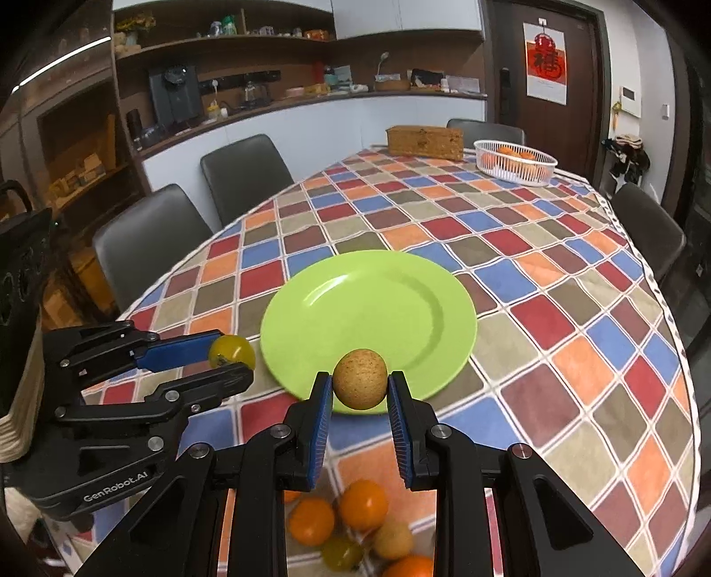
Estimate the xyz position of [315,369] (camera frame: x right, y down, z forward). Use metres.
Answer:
(-0.040, 0.058, 0.242)

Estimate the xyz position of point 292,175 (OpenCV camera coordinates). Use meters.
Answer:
(-0.350, -0.683, 1.288)

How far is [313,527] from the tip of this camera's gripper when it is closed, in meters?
0.110

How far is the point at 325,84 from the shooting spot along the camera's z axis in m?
1.656

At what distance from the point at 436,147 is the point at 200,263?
2.490 ft

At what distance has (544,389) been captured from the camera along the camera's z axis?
0.207 metres

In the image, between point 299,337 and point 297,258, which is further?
point 297,258

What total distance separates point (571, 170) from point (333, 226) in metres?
2.279

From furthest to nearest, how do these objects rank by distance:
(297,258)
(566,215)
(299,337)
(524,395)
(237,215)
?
(237,215)
(566,215)
(297,258)
(299,337)
(524,395)

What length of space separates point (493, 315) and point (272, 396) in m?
0.246

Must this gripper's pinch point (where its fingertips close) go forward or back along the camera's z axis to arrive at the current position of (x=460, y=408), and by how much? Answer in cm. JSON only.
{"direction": "forward", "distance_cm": 8.1}

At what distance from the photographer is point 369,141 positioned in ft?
5.819

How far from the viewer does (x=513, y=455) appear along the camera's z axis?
6.0 centimetres

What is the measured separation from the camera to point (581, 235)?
0.395 metres

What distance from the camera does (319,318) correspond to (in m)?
0.299

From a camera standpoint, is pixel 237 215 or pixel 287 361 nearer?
pixel 287 361

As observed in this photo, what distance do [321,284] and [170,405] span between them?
0.821ft

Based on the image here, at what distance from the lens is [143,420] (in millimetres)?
78

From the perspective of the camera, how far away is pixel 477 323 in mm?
275

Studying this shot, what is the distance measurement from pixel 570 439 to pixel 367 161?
87.8 centimetres

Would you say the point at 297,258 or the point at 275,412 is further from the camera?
the point at 297,258

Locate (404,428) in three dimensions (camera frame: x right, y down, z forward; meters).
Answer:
(0.014, 0.039, 0.081)

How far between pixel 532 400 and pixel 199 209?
1.138m

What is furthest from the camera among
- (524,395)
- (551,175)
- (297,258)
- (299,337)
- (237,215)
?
(237,215)

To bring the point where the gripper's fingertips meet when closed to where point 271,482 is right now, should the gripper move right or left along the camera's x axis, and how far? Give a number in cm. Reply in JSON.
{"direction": "left", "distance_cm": 2.3}

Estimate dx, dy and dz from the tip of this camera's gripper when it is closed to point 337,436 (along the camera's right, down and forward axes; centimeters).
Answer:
(-1.9, 7.0, 7.5)

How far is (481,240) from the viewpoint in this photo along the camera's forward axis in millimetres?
393
